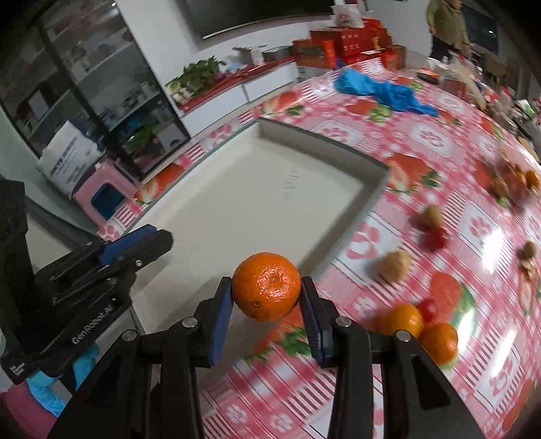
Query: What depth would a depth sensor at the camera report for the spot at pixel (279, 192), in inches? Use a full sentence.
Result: In camera coordinates, the spot at pixel (279, 192) has a depth of 9.4 in.
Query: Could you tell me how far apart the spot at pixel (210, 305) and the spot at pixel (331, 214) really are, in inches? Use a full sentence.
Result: The spot at pixel (210, 305) and the spot at pixel (331, 214) sit about 6.2 in from each other.
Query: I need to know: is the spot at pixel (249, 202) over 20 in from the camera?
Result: no
